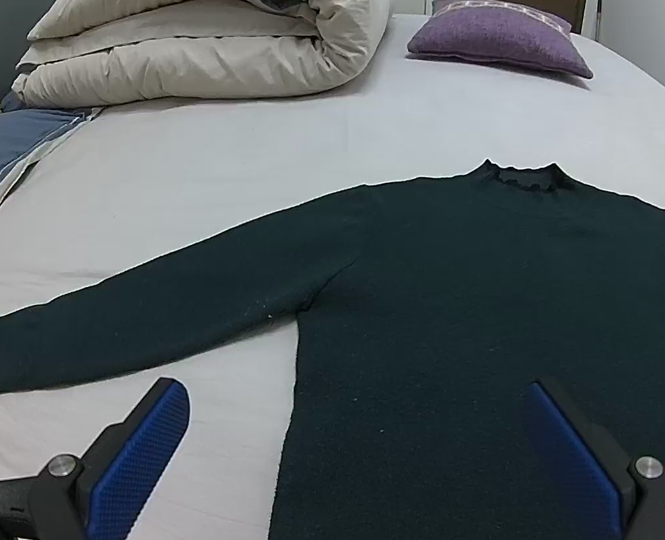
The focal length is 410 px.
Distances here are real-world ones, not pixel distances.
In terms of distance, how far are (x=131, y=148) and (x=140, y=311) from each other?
0.379m

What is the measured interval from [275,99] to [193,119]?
149 mm

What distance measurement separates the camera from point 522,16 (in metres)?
0.720

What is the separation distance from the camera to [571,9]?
1.907 m

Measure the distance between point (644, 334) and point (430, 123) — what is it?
424 mm

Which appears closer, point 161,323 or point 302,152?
point 161,323

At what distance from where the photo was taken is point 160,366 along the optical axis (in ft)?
1.003

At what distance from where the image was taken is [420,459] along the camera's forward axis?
23.5 centimetres

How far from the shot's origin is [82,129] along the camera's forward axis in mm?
696

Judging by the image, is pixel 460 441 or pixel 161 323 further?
pixel 161 323

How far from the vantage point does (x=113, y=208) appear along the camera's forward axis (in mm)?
470

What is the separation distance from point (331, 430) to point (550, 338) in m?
0.184

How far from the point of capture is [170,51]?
635 millimetres

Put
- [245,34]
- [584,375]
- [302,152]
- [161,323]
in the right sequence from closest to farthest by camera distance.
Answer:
[584,375] → [161,323] → [302,152] → [245,34]

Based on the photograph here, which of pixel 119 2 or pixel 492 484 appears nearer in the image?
pixel 492 484

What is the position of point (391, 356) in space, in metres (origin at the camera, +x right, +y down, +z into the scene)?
(0.043, 0.064, 0.295)

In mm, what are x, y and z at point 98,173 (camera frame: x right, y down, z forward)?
(-368, -147, 544)

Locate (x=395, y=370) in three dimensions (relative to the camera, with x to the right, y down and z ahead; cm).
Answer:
(4.6, 7.3, 28.5)

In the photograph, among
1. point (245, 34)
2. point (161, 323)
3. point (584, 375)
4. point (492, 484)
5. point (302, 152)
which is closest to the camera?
point (492, 484)

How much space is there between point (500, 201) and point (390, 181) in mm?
129

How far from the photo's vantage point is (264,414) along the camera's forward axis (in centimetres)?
27.4

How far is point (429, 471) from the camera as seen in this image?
0.747 feet

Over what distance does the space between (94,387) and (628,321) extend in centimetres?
46.0
